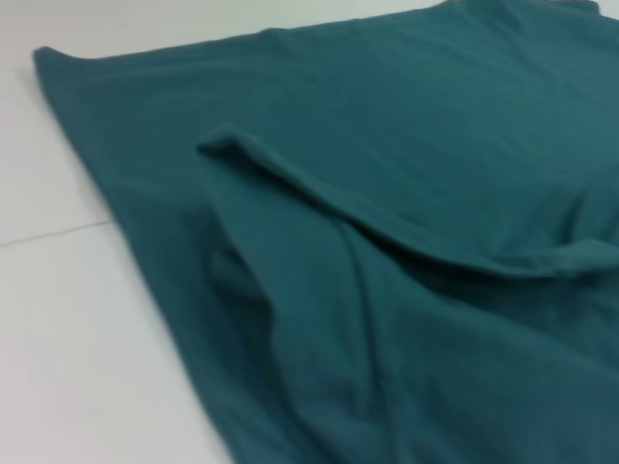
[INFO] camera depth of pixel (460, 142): 40 centimetres
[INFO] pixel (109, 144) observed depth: 36 centimetres
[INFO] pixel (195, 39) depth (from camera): 49 centimetres
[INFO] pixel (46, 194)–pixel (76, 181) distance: 2 centimetres
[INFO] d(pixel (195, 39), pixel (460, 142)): 23 centimetres
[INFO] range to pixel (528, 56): 52 centimetres
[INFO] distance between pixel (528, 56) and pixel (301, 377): 39 centimetres
